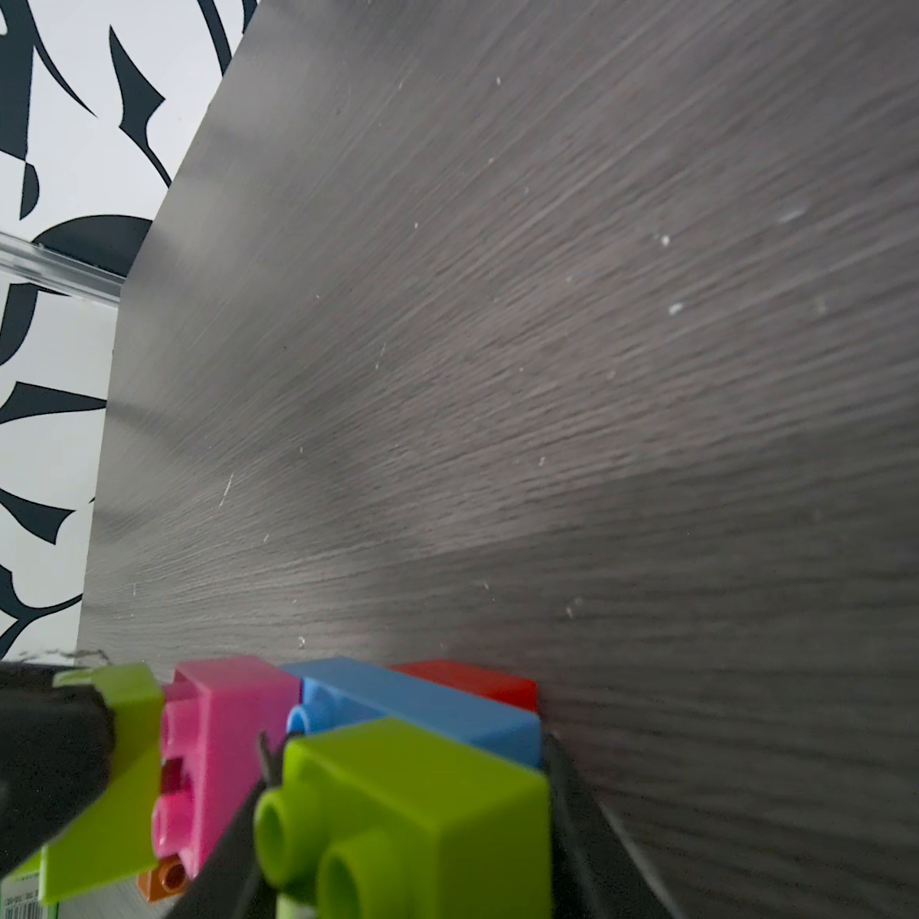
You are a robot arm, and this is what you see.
### Seen in this image, does the lime green brick at (100, 850) lie left or right of the gripper?
Left.

### Measured from the camera's view, what's the offset of the pink brick at (228, 700) from the lime green brick at (100, 850) in left/right, up/down and forward/back?
1.9cm to the right / 2.1cm up / 0.8cm forward.

